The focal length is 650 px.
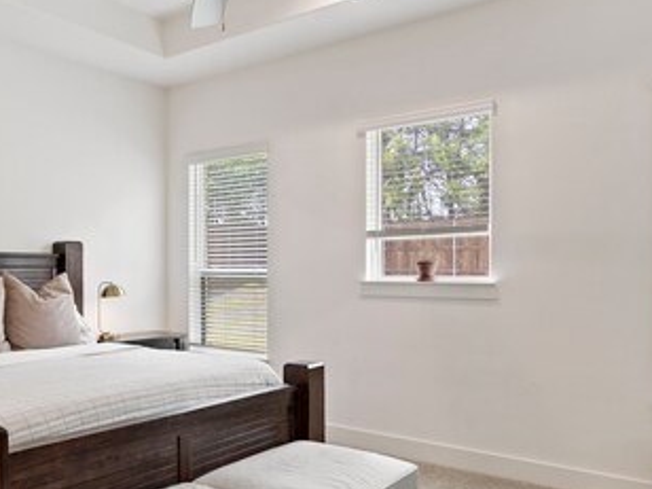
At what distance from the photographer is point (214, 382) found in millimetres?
2939

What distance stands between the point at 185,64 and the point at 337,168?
1.50 m

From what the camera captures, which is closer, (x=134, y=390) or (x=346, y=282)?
(x=134, y=390)

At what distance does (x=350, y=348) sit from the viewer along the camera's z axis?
4660 millimetres

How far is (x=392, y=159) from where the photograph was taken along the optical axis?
15.2ft

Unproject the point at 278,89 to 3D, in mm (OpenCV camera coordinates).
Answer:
(-388, -1177, 5058)

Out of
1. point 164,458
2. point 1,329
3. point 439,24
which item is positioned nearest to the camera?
point 164,458

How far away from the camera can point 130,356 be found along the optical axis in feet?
11.3

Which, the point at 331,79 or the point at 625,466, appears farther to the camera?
the point at 331,79

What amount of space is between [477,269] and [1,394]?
2.93 meters

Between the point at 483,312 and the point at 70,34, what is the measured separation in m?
3.28

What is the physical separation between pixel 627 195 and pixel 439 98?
1.26 metres

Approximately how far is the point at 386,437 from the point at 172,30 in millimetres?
3307

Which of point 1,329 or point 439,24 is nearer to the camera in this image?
point 1,329

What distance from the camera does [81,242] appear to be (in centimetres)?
489

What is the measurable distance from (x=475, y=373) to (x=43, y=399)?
107 inches

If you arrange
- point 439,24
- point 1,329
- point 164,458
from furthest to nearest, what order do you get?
point 439,24 → point 1,329 → point 164,458

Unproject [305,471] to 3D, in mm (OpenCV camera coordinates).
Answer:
(-93, 946, 2701)

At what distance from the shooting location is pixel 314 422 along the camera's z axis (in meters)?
3.37

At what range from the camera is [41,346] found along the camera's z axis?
383 cm

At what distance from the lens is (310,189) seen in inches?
192

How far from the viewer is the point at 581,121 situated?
3915mm

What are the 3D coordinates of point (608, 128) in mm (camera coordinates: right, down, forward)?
(1494, -620, 3832)
